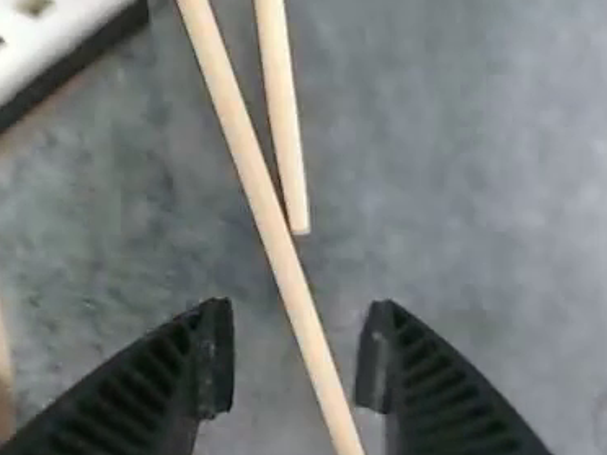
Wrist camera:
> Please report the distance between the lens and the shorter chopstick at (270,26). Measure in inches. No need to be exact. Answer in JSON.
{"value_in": 5}
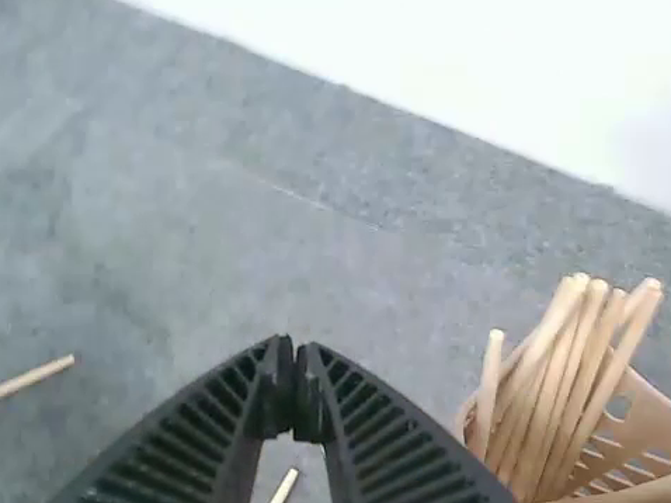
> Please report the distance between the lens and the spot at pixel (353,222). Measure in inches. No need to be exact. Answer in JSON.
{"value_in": 17}
